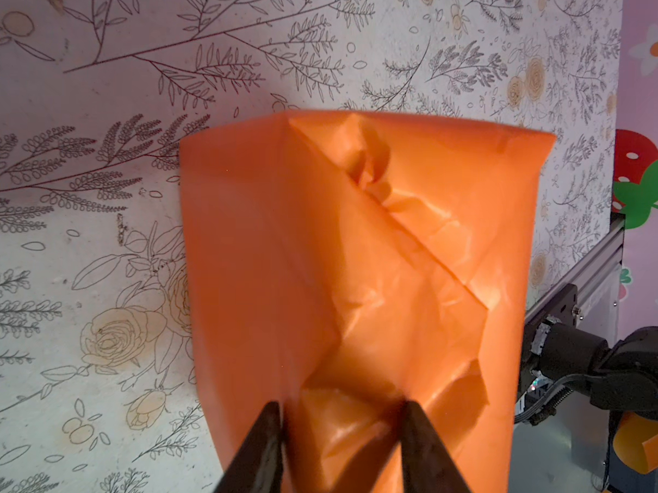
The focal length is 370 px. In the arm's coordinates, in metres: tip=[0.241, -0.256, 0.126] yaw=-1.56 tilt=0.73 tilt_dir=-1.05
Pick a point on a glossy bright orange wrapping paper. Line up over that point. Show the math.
Glossy bright orange wrapping paper: pixel (359, 222)
Where the gripper would land: (345, 415)
Gap right in the picture ~ -0.006 m (as if seen from straight overhead; perspective puts the point's pixel right of the landing spot)
Gap up in the picture ~ 0.050 m
Picture right, in the arm's axes = (cos(yaw), sin(yaw)) = (cos(-1.56), sin(-1.56)) = (0.011, -1.000)
Picture up, in the arm's axes = (-sin(yaw), cos(yaw)) = (1.000, 0.011)
Move = gap right * picture right + gap up * picture up = -0.006 * (0.011, -1.000) + 0.050 * (1.000, 0.011) = (0.050, 0.007) m
Goal = tip + move = (0.241, -0.256) + (0.050, 0.007) = (0.291, -0.249) m
Length of the move = sqrt(0.050**2 + 0.007**2) = 0.050 m
Lined up to begin with (within 0.02 m)? 0.050 >= 0.02, so no
